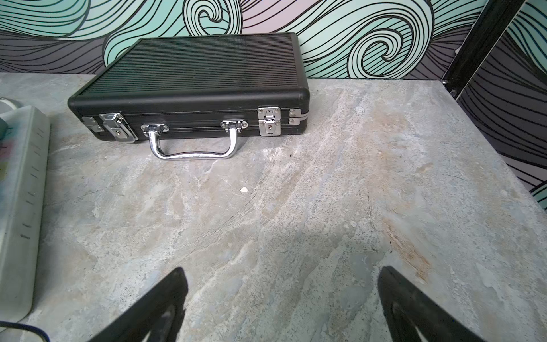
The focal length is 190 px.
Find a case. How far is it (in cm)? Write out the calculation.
Pixel: (204, 86)
Edge pixels: (67, 102), (309, 92)
Span in the image = sqrt((309 - 67)^2 + (102 - 92)^2) = 242 px
Actual span: about 29.3 cm
Distance = focal length * actual span / span in the image = 190 * 29.3 / 242 = 23.0 cm
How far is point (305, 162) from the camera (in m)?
0.253
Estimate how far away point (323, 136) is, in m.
0.283
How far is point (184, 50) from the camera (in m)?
0.321
